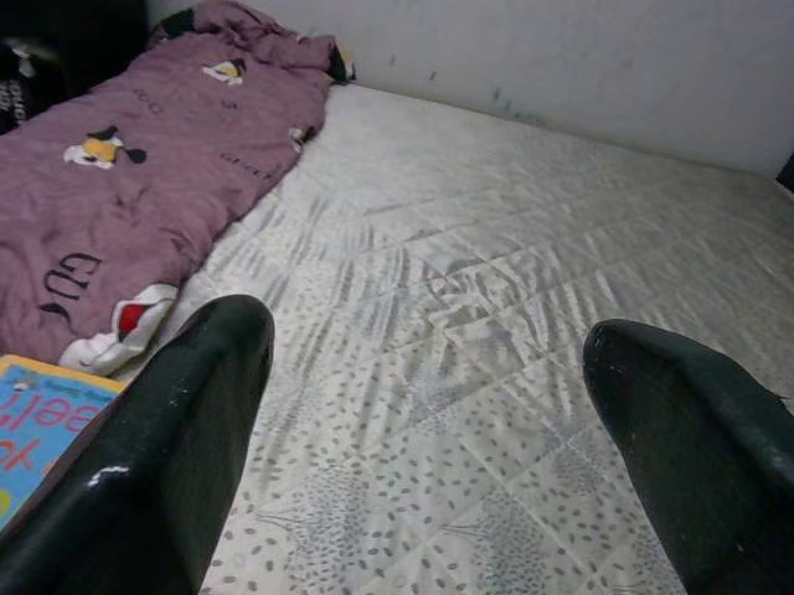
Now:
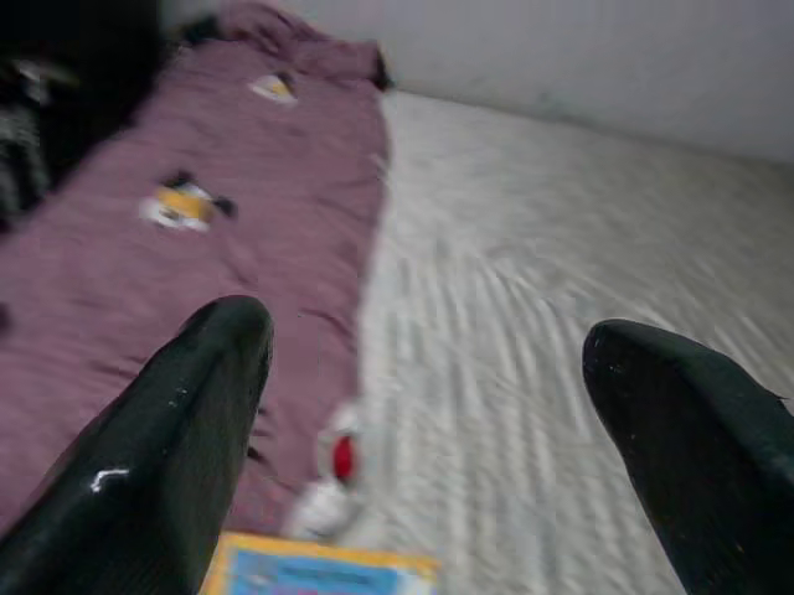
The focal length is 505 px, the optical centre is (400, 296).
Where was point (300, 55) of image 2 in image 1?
[263, 47]
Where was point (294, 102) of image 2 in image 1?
[239, 82]
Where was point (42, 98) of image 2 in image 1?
[29, 72]
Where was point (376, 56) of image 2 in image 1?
[332, 50]
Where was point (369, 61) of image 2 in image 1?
[324, 54]
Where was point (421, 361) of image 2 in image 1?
[255, 277]
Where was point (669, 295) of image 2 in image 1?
[534, 257]
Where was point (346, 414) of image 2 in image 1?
[149, 292]
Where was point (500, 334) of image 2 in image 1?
[342, 266]
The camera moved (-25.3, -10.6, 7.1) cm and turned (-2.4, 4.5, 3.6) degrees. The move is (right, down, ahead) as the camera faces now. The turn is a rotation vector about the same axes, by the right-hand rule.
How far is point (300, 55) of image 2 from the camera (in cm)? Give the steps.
Match in image 1: (263, 47)
Lens distortion: small
Without the rotation = (263, 47) rotated by (2.4, -4.5, -3.6) degrees = (199, 24)
Parallax in x = 199 - 300 = -101 px
Pixels from centre = 199 - 400 = -201 px
Depth = (focal length * move right - pixels from centre * move ahead) / parallax = (505 * (-25.3) - (-201) * 7.1) / (-101) = (-12776.5 - (-1427.1)) / (-101) = -11349.4 / (-101) = 112.4 cm
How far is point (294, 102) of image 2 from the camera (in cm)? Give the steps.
Match in image 1: (239, 82)
Lens distortion: small
Without the rotation = (239, 82) rotated by (2.4, -4.5, -3.6) degrees = (176, 62)
Parallax in x = 176 - 294 = -118 px
Pixels from centre = 176 - 400 = -224 px
Depth = (focal length * move right - pixels from centre * move ahead) / parallax = (505 * (-25.3) - (-224) * 7.1) / (-118) = (-12776.5 - (-1590.4)) / (-118) = -11186.1 / (-118) = 94.8 cm
